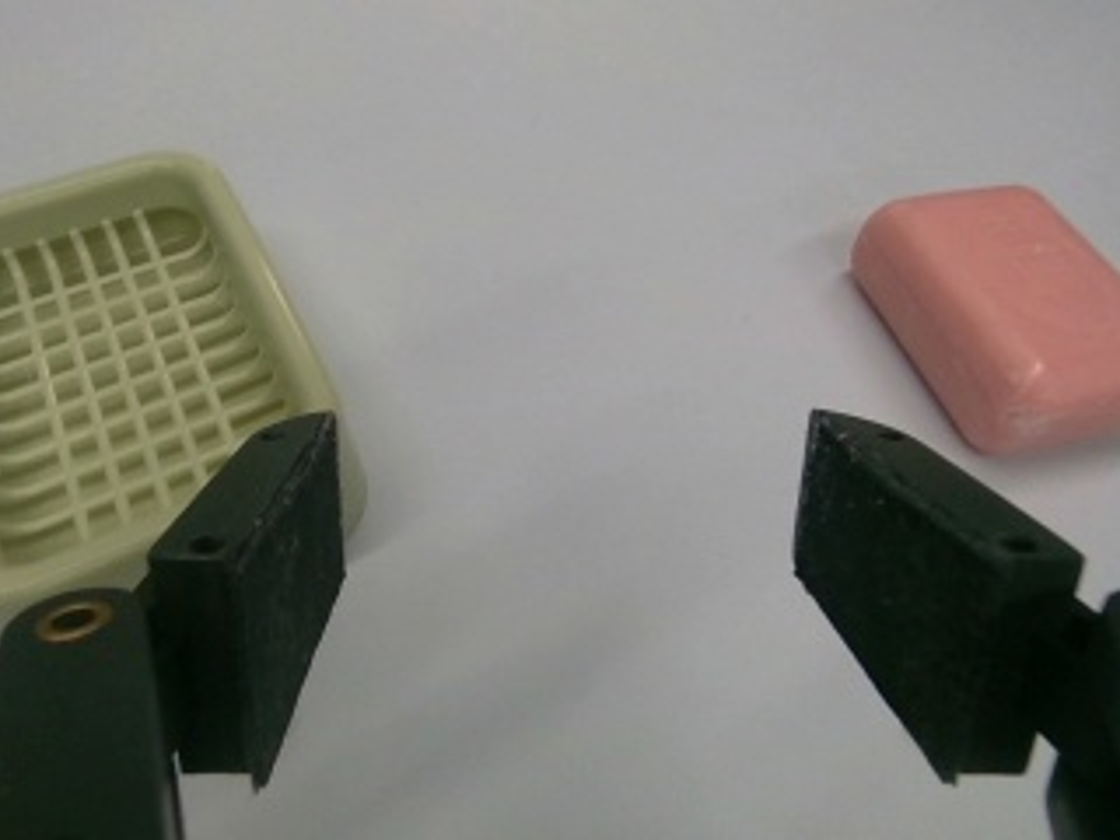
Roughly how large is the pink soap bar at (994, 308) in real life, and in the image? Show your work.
True size ~ 8.1 cm
Edge pixels: (889, 203), (1114, 428)
Size in the image = sqrt((1114 - 889)**2 + (428 - 203)**2) = 318 px
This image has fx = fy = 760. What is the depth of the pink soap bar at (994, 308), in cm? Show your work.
Depth = focal length * true size / size in the image = 760 * 8.1 / 318 = 19.4 cm
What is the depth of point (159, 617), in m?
0.069
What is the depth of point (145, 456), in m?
0.174
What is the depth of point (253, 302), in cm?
18.3
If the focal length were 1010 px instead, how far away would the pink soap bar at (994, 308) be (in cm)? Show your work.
Depth = focal length * true size / size in the image = 1010 * 8.1 / 318 = 25.7 cm
